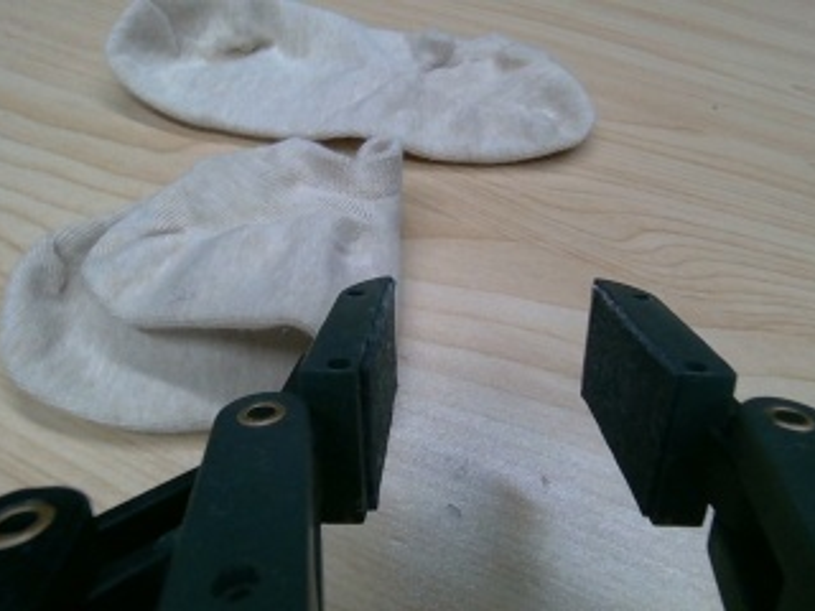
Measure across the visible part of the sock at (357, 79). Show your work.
True span ≈ 17.2 cm
Endpoints: (107, 47), (592, 110)
Span in the image = √((592 - 107)² + (110 - 47)²) = 489 px
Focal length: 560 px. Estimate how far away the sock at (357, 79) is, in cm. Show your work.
Depth = focal length × true span / span in the image = 560 × 17.2 / 489 = 19.7 cm
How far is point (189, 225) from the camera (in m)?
0.145
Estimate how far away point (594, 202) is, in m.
0.190
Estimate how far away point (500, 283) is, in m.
0.164
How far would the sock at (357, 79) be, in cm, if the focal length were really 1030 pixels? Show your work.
Depth = focal length × true span / span in the image = 1030 × 17.2 / 489 = 36.2 cm
